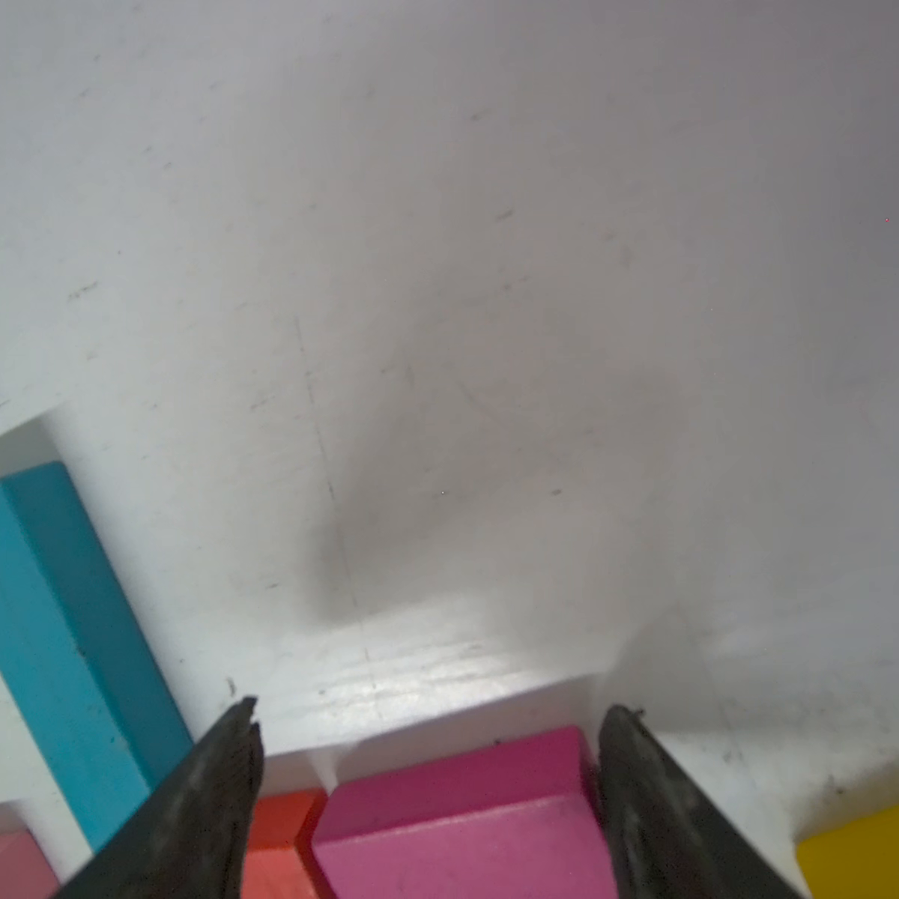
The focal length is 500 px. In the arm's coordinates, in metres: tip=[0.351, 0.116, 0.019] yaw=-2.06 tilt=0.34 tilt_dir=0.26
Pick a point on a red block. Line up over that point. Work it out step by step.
Red block: pixel (287, 842)
Where the gripper would land: (426, 692)
Gap right in the picture ≈ -0.027 m
Gap up in the picture ≈ -0.029 m
Picture right, in the arm's axes = (cos(yaw), sin(yaw)) = (cos(-2.06), sin(-2.06)) = (-0.470, -0.883)
Picture up, in the arm's axes = (-sin(yaw), cos(yaw)) = (0.883, -0.470)
Move = gap right × picture right + gap up × picture up = -0.027 × (-0.470, -0.883) + (-0.029) × (0.883, -0.470) = (-0.013, 0.037) m
Goal = tip + move = (0.351, 0.116) + (-0.013, 0.037) = (0.338, 0.153) m
Length of the move = √((-0.013)² + 0.037²) = 0.039 m
Lined up before moving (within 0.02 m)? 0.039 ≥ 0.02, so no
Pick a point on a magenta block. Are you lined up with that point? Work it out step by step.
Magenta block: pixel (473, 823)
Where the gripper would land: (426, 692)
Gap right in the picture ≈ 0.012 m
Gap up in the picture ≈ -0.014 m
Picture right, in the arm's axes = (cos(yaw), sin(yaw)) = (cos(-2.06), sin(-2.06)) = (-0.470, -0.883)
Picture up, in the arm's axes = (-sin(yaw), cos(yaw)) = (0.883, -0.470)
Move = gap right × picture right + gap up × picture up = 0.012 × (-0.470, -0.883) + (-0.014) × (0.883, -0.470) = (-0.018, -0.004) m
Goal = tip + move = (0.351, 0.116) + (-0.018, -0.004) = (0.333, 0.112) m
Length of the move = √((-0.018)² + (-0.004)²) = 0.018 m
Lined up (within 0.02 m)? 0.018 < 0.02, so yes
